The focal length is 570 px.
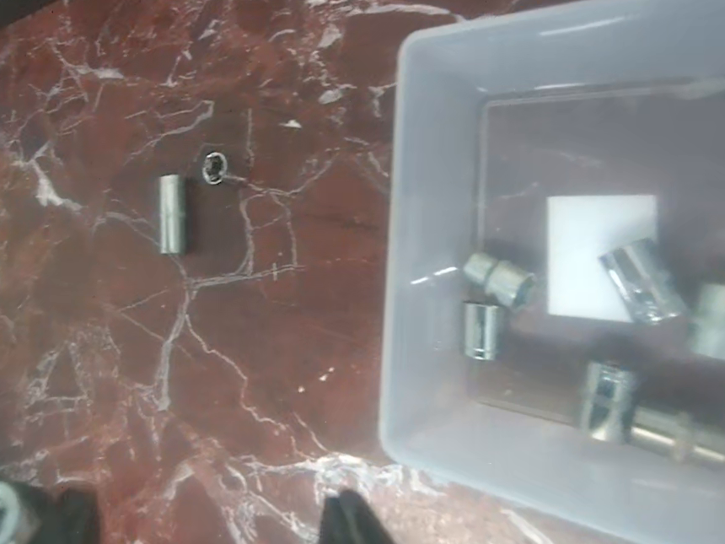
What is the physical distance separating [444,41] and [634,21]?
55 mm

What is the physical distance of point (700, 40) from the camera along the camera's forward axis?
215mm

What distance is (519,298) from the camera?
26.1cm

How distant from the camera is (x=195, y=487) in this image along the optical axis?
1.164 feet

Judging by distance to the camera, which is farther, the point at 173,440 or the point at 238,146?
the point at 173,440

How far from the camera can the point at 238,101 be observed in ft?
1.115

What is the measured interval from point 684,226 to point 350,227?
0.442 feet

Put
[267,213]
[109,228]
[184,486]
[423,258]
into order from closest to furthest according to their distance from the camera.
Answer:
[423,258] < [267,213] < [184,486] < [109,228]

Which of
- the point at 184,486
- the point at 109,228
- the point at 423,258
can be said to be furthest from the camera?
the point at 109,228

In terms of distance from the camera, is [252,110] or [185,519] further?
[185,519]

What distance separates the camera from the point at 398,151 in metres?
0.218

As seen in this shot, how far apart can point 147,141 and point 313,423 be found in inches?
8.18

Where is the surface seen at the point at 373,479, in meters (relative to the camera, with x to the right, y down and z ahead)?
(0.001, 0.093, 0.305)

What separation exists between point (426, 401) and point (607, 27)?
5.46 inches

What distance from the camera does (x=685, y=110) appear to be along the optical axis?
0.248 meters

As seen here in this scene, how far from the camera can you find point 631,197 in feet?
0.840

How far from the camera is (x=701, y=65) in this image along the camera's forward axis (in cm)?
23.5

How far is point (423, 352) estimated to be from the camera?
241 mm

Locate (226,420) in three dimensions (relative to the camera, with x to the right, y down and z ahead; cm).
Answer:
(-8.3, 8.3, 34.4)

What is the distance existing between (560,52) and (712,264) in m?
0.089

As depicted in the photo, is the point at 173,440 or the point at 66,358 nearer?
the point at 173,440

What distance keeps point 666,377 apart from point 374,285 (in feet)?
0.383

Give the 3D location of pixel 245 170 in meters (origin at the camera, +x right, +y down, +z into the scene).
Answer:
(-0.071, -0.057, 0.337)
